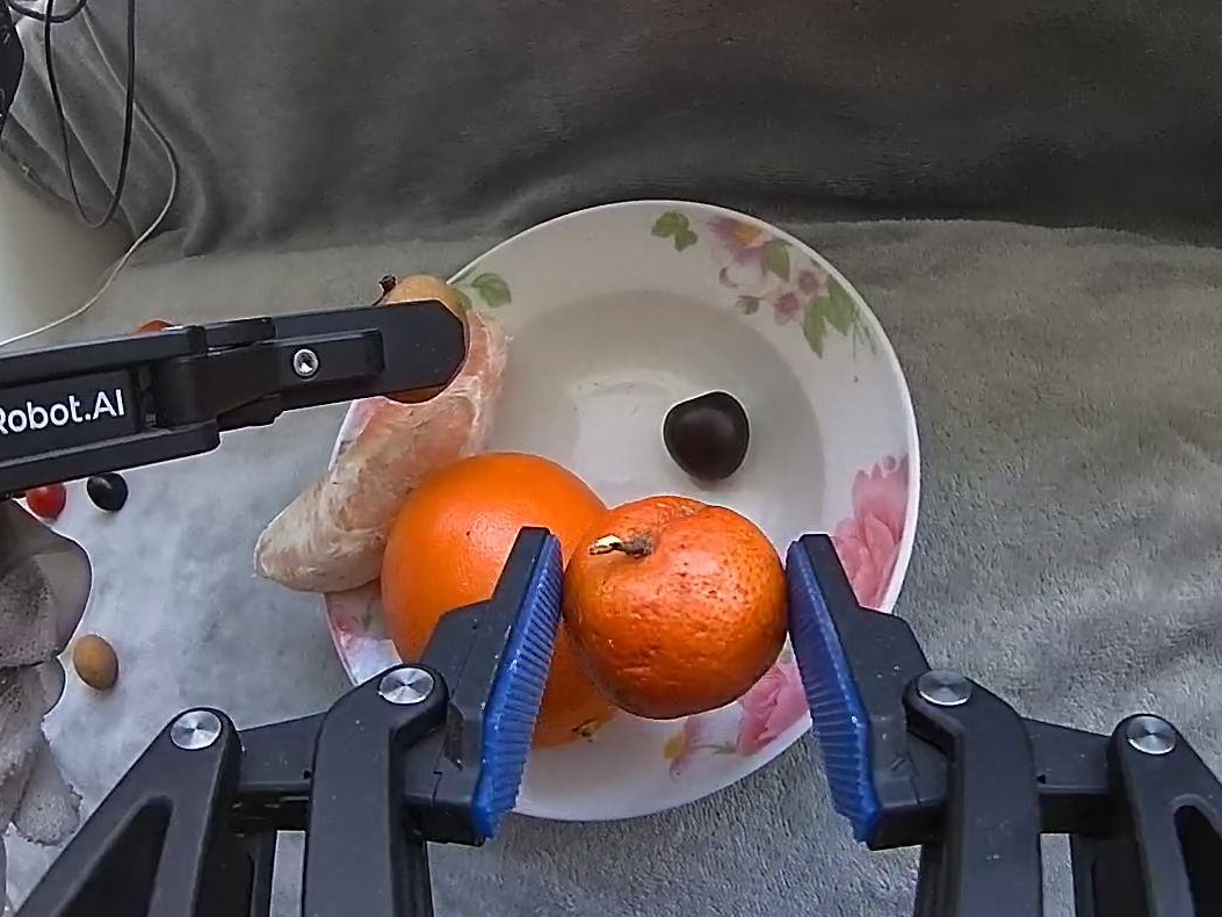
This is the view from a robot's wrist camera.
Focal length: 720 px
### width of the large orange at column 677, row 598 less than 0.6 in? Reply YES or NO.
NO

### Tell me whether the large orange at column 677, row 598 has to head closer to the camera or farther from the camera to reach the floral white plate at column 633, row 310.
farther

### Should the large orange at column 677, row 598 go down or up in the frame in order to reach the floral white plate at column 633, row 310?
up

